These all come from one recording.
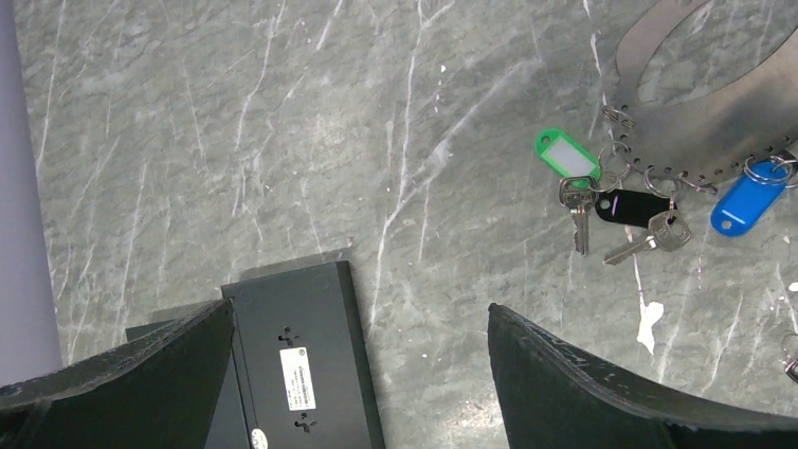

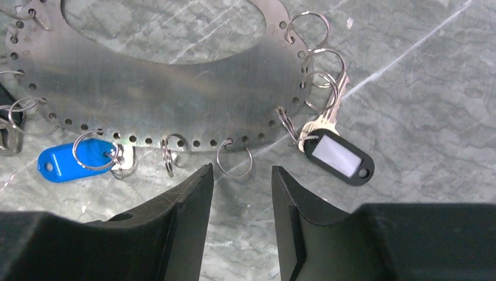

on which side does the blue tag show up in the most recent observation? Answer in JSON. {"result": "left"}
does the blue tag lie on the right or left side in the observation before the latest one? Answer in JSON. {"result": "right"}
